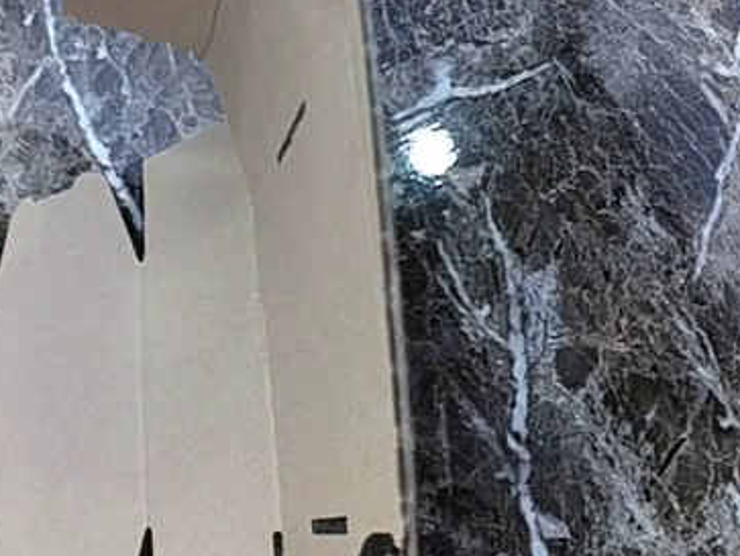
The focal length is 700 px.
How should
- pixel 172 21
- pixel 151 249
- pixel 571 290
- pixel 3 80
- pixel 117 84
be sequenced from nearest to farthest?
pixel 172 21 → pixel 571 290 → pixel 151 249 → pixel 117 84 → pixel 3 80

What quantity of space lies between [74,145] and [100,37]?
0.06 meters

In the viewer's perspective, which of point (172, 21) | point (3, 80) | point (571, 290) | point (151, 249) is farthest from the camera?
point (3, 80)

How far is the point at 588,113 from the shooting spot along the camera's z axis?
26.7cm

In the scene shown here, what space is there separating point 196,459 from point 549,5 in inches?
9.35

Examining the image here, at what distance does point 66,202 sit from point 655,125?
26.6 centimetres

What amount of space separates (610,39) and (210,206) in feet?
0.59

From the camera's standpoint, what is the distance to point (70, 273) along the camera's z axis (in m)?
0.29

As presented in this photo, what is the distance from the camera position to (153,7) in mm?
226

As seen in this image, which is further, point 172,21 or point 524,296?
point 524,296

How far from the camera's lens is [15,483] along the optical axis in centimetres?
27.8

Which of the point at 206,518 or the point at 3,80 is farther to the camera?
the point at 3,80

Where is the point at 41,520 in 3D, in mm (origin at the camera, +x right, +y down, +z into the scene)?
(-141, 106, 267)

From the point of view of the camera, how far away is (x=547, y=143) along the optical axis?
0.27m

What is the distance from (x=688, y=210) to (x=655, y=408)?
77 millimetres

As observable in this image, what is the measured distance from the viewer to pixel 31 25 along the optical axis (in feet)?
1.16

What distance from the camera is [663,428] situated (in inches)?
9.16

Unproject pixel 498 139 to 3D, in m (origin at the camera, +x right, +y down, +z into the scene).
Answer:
(0.052, -0.055, 0.273)

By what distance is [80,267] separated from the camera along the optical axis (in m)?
0.29

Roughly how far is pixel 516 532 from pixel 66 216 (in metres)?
0.24

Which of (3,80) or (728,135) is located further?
(3,80)

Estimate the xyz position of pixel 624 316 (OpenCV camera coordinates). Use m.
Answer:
(0.093, 0.015, 0.245)

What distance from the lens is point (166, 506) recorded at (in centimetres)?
25.3
